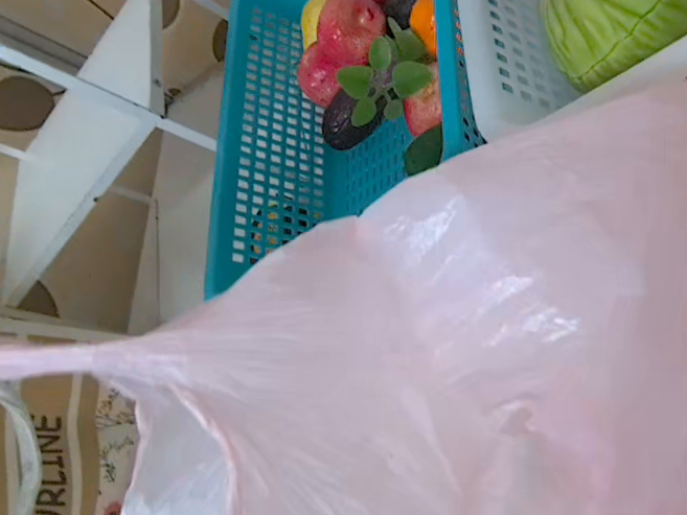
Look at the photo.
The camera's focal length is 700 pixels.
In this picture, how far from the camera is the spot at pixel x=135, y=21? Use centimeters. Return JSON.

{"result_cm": 68.8}

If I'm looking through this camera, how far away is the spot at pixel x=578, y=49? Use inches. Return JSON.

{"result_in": 14.2}

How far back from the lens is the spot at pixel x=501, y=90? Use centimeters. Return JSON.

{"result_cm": 37.8}

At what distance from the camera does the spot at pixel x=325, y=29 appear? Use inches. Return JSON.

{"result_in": 22.7}

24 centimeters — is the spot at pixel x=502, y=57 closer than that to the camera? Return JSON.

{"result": false}

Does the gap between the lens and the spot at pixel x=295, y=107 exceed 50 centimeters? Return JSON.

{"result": true}

